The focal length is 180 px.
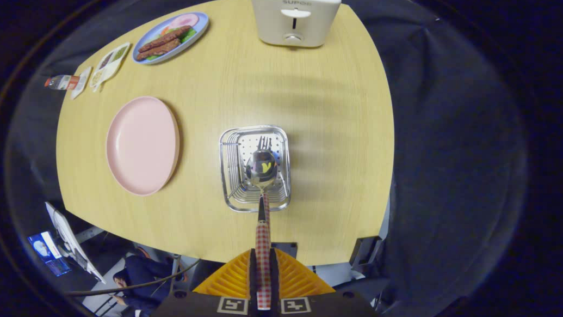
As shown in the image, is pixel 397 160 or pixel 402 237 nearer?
pixel 402 237

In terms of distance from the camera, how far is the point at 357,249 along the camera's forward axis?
279mm

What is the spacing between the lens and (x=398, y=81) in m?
0.600

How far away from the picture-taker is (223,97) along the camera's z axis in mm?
274

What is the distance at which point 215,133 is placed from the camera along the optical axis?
276 mm

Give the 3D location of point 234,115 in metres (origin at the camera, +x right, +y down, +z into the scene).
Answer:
(-0.076, -0.084, 0.276)

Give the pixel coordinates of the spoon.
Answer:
(263, 203)

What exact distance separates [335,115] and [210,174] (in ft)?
0.789

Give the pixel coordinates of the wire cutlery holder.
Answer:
(229, 166)

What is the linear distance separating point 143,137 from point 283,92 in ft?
0.925

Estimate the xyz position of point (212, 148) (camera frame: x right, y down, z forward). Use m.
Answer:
(-0.114, -0.020, 0.277)

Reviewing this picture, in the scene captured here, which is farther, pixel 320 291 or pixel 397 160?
pixel 397 160

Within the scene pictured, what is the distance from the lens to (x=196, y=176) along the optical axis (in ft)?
0.908

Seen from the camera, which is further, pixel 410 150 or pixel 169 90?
pixel 410 150

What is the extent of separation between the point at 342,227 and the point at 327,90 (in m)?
0.286

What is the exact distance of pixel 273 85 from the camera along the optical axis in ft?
0.910

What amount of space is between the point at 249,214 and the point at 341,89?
0.303 meters

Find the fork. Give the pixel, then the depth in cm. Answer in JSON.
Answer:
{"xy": [264, 141], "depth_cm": 26.1}

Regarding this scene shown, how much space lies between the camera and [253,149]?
0.266 metres

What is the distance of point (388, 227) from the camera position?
657 mm
